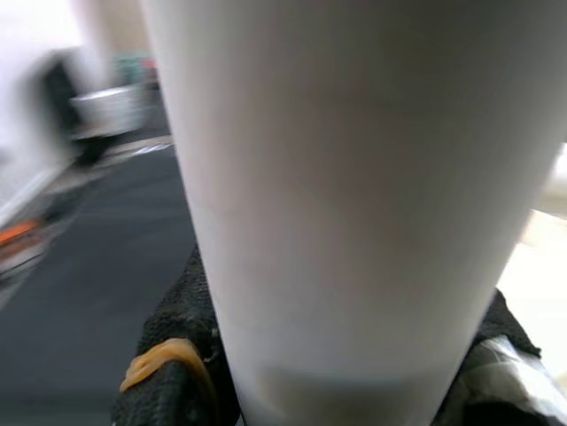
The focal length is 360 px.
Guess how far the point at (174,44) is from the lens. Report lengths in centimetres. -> 4.3
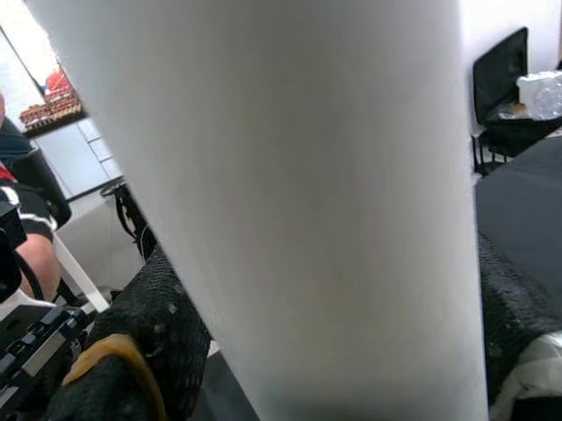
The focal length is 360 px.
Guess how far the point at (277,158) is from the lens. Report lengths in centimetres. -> 4.4
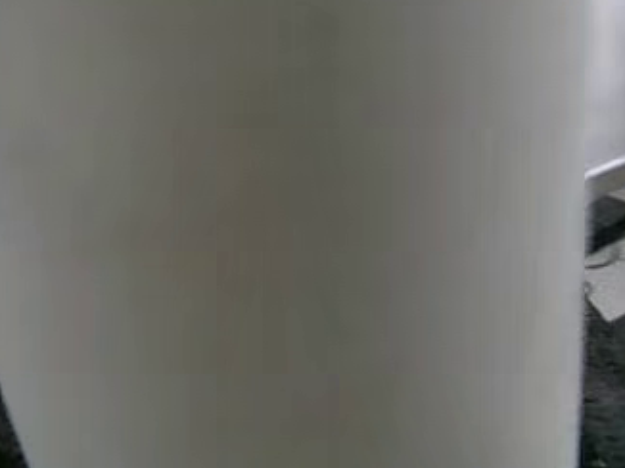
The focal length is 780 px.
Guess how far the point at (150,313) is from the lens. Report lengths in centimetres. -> 4.8
